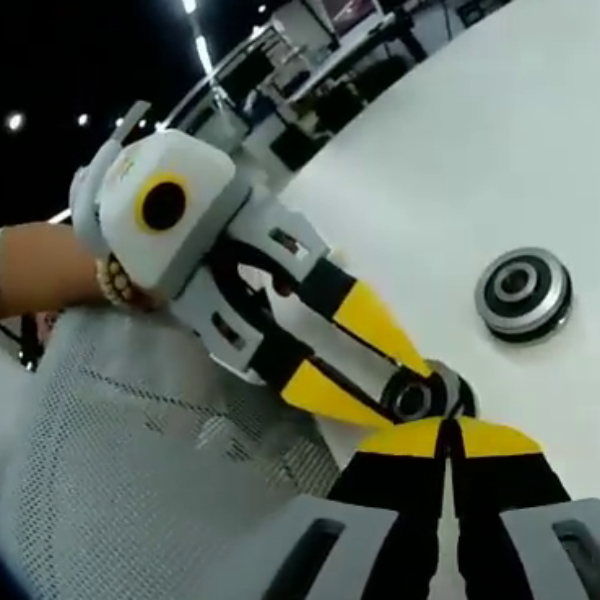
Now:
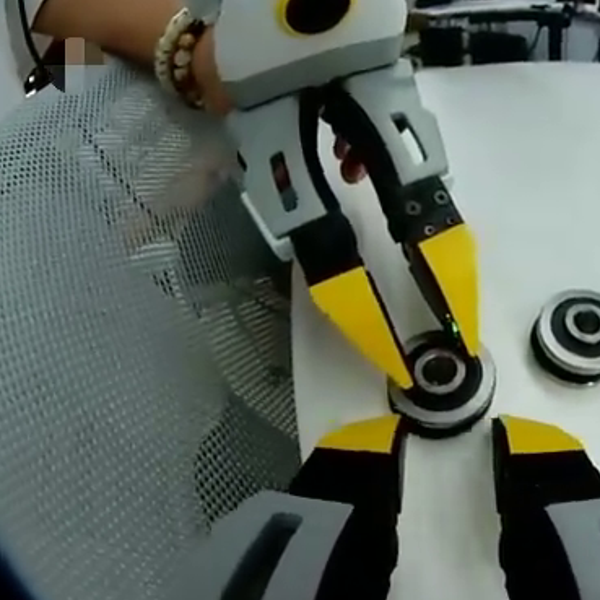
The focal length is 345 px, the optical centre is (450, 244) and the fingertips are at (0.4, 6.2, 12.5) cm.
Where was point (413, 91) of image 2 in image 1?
[276, 204]
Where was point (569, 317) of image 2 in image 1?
[498, 289]
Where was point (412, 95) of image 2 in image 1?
[276, 208]
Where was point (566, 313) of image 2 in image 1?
[494, 286]
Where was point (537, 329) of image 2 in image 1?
[481, 313]
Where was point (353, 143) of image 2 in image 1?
[267, 269]
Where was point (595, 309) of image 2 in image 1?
[519, 266]
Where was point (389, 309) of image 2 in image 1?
[352, 377]
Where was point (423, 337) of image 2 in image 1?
[391, 382]
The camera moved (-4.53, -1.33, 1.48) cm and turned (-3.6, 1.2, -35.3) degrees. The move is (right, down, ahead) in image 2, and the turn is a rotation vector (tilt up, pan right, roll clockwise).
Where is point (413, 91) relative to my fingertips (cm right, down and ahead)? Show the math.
Match in image 1: (276, 204)
Lens distortion: too large to triangulate
Estimated depth ~ 13.1 cm
Right of the camera ~ -1.5 cm
Down from the camera ~ -6.3 cm
Offset = (right, down, depth) - fingertips = (-1.5, -6.3, 13.1) - (0.4, 6.2, 12.5) = (-1.9, -12.5, 0.6) cm
Between the fingers? no
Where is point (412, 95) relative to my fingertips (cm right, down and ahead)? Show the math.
Match in image 1: (276, 208)
Lens distortion: too large to triangulate
Estimated depth ~ 13.1 cm
Right of the camera ~ -1.6 cm
Down from the camera ~ -6.1 cm
Offset = (right, down, depth) - fingertips = (-1.6, -6.1, 13.1) - (0.4, 6.2, 12.5) = (-2.0, -12.3, 0.6) cm
Between the fingers? no
